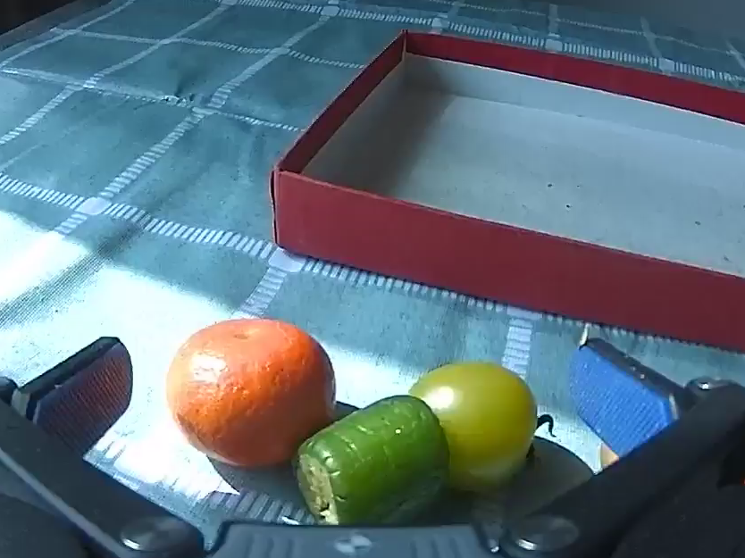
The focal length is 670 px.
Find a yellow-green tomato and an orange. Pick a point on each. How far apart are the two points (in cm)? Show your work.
Yellow-green tomato: at (485, 410), depth: about 15.3 cm
Orange: at (246, 386), depth: about 15.2 cm
Difference in the image plane: about 5.8 cm
Depth difference = 15.3 - 15.2 = 0.1 cm
Straight-line distance = sqrt(difference in the image plane^2 + depth difference^2) = sqrt(5.8^2 + 0.1^2) = 5.8 cm
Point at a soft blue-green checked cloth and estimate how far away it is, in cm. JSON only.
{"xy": [73, 184], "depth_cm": 28.1}
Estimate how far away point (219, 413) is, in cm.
15.0
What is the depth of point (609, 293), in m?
0.208
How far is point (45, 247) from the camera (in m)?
0.239
